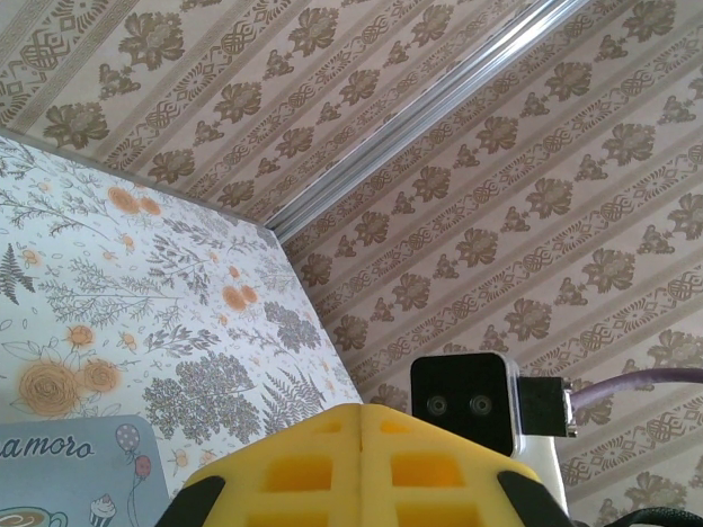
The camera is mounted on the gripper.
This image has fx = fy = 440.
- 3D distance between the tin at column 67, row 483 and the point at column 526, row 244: 64.8cm
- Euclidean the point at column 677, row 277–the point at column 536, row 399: 57.9cm
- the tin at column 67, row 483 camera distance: 22.1cm
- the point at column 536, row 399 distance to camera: 16.7cm
